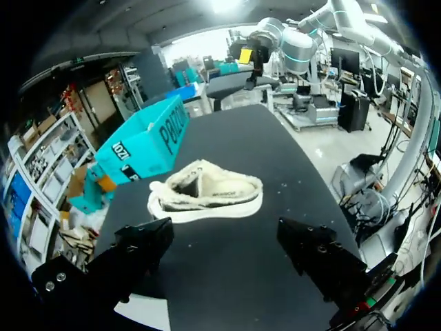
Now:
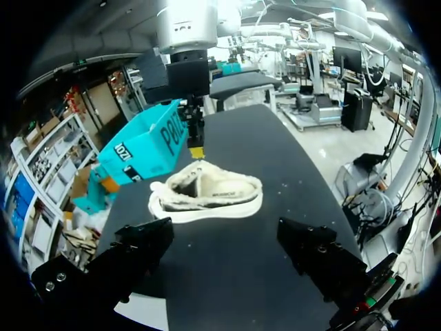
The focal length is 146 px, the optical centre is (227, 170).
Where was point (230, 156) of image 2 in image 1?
[229, 156]
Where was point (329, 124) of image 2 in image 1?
[325, 124]
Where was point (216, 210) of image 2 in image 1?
[217, 210]
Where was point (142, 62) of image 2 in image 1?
[140, 60]
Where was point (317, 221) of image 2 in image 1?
[316, 221]
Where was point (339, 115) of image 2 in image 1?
[336, 115]
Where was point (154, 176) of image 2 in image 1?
[152, 175]
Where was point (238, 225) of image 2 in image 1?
[238, 225]
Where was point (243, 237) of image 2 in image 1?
[244, 237]
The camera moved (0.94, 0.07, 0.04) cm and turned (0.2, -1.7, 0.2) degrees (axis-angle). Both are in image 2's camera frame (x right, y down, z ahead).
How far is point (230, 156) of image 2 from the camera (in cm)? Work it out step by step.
Match in image 1: (229, 156)
Lens distortion: small
With the camera's turn undone = (229, 156) rotated by (-0.2, 1.7, -0.2) degrees = (233, 156)
Parallax in x = 233 − 230 = 3 px, too small to triangulate
Depth by eye ≈ 43.7 cm
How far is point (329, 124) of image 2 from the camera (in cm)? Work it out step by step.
Match in image 1: (325, 124)
Lens distortion: too large to triangulate
Depth by eye ≈ 160.6 cm
